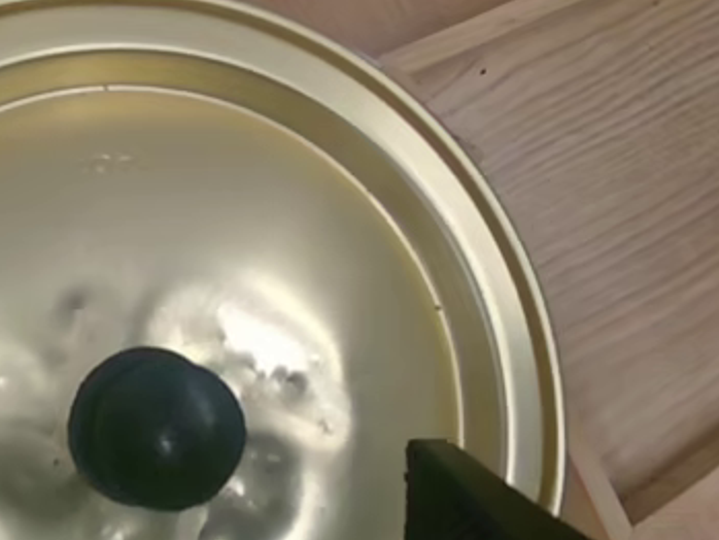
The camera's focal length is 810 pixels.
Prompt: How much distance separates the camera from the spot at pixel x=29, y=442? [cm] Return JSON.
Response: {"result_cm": 13.5}

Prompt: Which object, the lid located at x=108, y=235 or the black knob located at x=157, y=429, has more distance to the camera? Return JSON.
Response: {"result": "lid"}

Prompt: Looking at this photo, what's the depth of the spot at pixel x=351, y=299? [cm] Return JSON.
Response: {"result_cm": 16.6}

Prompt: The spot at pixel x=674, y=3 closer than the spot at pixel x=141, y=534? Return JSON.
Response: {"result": false}

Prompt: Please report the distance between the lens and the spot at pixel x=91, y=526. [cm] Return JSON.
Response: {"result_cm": 13.6}

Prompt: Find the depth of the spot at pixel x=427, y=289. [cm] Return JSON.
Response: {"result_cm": 17.4}

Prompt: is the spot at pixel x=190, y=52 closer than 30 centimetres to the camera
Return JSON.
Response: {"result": true}

